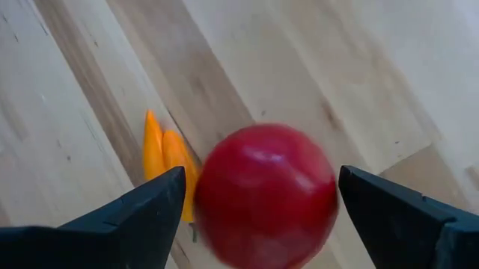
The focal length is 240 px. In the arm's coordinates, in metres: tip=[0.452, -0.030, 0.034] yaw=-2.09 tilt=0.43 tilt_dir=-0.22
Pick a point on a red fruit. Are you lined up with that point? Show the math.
Red fruit: pixel (266, 196)
Going straight down, the gripper lands at: (267, 176)
Error right in the image ≈ -0.001 m
Error up in the image ≈ -0.005 m
Image right, in the arm's axes = (cos(yaw), sin(yaw)) = (cos(-2.09), sin(-2.09)) = (-0.496, -0.868)
Image up, in the arm's axes = (-sin(yaw), cos(yaw)) = (0.868, -0.496)
Move = error right * image right + error up * image up = -0.001 * (-0.496, -0.868) + (-0.005) * (0.868, -0.496) = (-0.004, 0.003) m
New position = tip + move = (0.452, -0.030) + (-0.004, 0.003) = (0.448, -0.027) m
Length of the move = sqrt((-0.004)^2 + 0.003^2) = 0.005 m
Lined up (within 0.02 m)? 0.005 < 0.02, so yes
